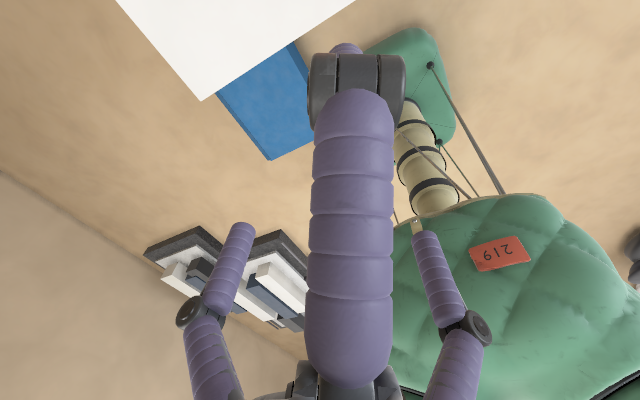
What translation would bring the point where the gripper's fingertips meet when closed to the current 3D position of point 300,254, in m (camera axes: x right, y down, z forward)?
(-0.160, 0.430, 1.947)

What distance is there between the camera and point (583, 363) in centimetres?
30.0

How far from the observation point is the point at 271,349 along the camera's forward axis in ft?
10.909

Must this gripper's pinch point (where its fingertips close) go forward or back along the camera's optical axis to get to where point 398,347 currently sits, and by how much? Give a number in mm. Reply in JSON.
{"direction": "forward", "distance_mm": 255}

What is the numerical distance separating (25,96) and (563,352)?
2215 mm

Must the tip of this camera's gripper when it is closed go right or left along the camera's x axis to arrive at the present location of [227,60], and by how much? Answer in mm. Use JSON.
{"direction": "left", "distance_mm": 131}

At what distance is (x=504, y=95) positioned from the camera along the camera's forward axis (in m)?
1.258

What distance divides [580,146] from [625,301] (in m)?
1.565

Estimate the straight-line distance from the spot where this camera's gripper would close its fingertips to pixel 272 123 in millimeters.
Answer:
1172

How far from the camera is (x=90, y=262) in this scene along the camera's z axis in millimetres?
1969

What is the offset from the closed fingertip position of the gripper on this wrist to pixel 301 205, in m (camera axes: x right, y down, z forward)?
(-0.132, 0.041, 1.658)

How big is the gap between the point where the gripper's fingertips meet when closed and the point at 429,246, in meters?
0.055

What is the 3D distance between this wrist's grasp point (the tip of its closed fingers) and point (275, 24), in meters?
0.293

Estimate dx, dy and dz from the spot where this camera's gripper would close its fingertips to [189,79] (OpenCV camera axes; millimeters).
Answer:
(-191, -165, 242)

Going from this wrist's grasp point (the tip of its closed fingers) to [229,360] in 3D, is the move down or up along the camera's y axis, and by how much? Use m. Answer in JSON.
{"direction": "down", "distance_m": 0.060}

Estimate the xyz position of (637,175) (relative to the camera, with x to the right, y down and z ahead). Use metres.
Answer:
(1.805, -0.139, 1.511)

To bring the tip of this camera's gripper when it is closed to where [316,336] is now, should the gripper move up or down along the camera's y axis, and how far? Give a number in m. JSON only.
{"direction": "down", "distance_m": 0.023}

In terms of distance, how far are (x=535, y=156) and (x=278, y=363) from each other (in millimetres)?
3431

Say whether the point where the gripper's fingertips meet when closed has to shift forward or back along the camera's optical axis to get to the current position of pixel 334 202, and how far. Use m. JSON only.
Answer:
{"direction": "back", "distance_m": 0.092}

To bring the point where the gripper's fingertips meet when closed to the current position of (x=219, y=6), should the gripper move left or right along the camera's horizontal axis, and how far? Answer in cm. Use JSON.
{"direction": "left", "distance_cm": 12.7}
